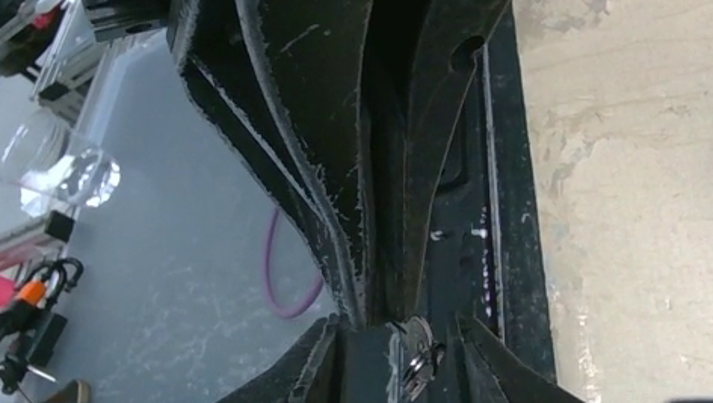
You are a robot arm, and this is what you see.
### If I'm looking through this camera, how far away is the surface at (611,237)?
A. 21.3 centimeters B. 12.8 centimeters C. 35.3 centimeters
C.

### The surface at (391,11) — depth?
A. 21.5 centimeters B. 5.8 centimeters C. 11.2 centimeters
C.

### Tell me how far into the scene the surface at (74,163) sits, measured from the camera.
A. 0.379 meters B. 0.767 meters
B.

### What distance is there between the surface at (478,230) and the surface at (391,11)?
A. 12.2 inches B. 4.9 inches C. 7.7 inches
A.

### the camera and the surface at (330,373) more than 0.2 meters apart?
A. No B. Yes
A.

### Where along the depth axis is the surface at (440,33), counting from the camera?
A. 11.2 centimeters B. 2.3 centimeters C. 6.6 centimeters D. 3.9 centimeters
A.

